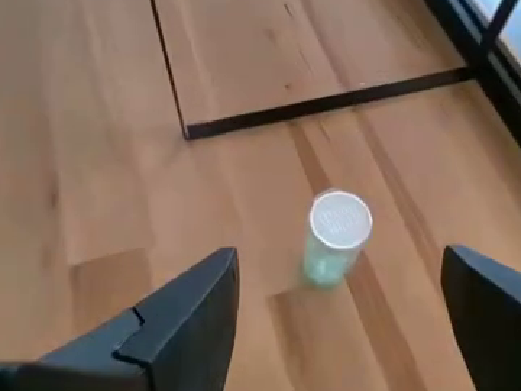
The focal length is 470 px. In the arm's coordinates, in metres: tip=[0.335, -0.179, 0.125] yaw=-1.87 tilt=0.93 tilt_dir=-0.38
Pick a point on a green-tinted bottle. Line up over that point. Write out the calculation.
Green-tinted bottle: at (335, 238)
Going straight down, the gripper lands at: (298, 373)
Gap right in the picture ≈ 0.009 m
Gap up in the picture ≈ 0.040 m
Picture right, in the arm's axes = (cos(yaw), sin(yaw)) = (cos(-1.87), sin(-1.87)) = (-0.295, -0.956)
Picture up, in the arm's axes = (-sin(yaw), cos(yaw)) = (0.956, -0.295)
Move = gap right × picture right + gap up × picture up = 0.009 × (-0.295, -0.956) + 0.040 × (0.956, -0.295) = (0.036, -0.020) m
Target = tip + move = (0.335, -0.179) + (0.036, -0.020) = (0.371, -0.199) m
Length of the move = √(0.036² + (-0.020)²) = 0.041 m
Lined up before the move (within 0.02 m)? 0.041 ≥ 0.02, so no
